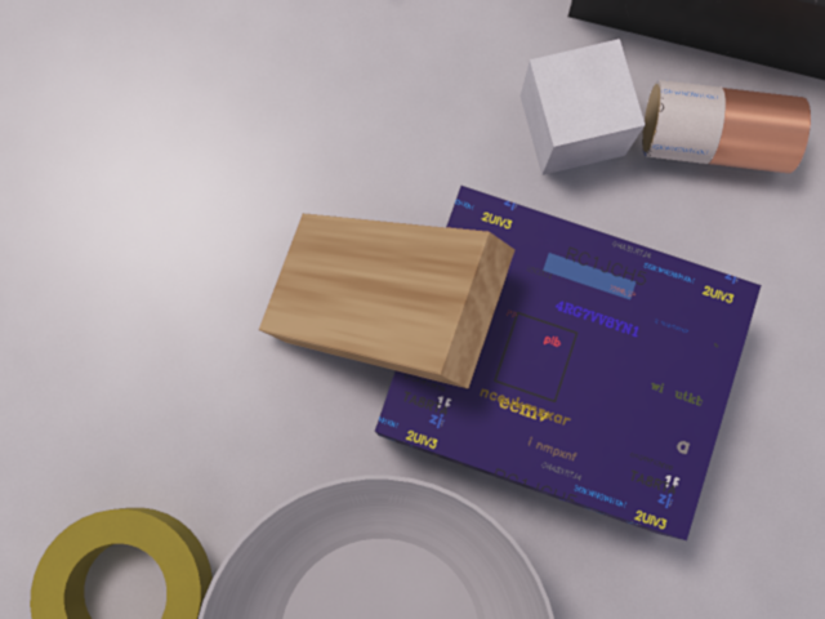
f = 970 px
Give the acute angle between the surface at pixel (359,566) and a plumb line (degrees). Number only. 90
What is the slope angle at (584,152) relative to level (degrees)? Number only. 90
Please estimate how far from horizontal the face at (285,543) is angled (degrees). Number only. 56
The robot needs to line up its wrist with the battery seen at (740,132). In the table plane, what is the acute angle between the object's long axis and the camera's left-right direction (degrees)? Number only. 7
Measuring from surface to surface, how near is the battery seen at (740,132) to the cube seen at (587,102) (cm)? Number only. 0.5
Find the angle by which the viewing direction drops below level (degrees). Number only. 80
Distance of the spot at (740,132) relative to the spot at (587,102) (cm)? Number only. 5.2
